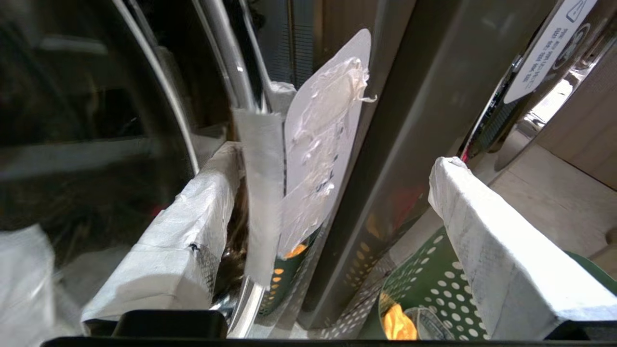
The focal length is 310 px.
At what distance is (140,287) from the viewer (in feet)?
0.23

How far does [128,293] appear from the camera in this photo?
6.8cm

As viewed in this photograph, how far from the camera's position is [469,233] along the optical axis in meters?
0.10

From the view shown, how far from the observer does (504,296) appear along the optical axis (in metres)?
0.08

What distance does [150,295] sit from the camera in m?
0.07

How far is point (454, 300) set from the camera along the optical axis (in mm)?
540

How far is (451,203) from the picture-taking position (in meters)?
0.11

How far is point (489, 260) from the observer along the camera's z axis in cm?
8.6
